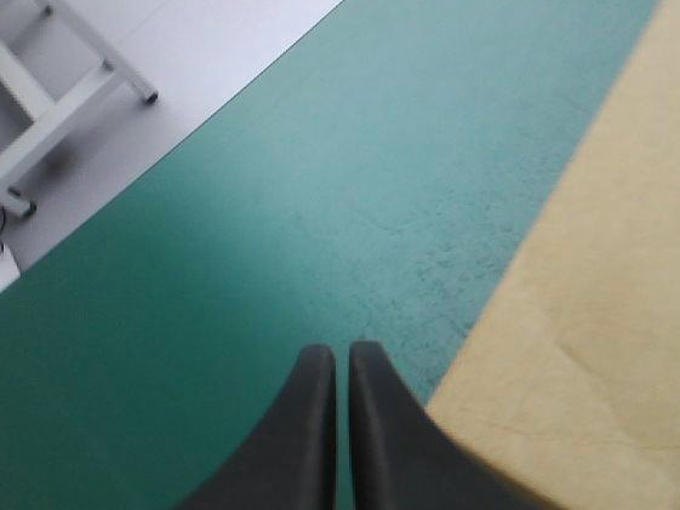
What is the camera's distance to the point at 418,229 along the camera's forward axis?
20.06 inches

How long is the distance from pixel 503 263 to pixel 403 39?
0.935ft

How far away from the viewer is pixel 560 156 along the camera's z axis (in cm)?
49.5

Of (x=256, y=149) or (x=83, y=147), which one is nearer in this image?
(x=256, y=149)

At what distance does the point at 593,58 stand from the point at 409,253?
24.0 cm

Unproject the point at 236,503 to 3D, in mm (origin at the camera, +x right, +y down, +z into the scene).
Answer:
(-11, 28, 68)

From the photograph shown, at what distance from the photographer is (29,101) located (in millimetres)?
2188

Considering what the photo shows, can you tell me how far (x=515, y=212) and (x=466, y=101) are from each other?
13.2cm

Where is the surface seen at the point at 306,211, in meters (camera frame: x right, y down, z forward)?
(-0.032, -0.041, 0.561)

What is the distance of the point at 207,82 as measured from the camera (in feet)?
6.962

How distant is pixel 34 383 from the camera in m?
0.573

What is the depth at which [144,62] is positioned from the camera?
233.1cm

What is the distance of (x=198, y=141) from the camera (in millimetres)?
661

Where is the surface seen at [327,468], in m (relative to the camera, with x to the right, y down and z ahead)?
(-0.002, 0.035, 0.101)

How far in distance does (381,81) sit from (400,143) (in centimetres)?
8.6

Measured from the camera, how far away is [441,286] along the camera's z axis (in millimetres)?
478

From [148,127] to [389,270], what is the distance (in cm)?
183.9

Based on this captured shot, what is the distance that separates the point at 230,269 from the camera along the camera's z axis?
0.559 m

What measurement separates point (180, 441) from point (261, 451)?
1.460ft

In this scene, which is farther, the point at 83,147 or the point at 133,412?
the point at 83,147

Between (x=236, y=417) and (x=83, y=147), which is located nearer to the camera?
(x=236, y=417)
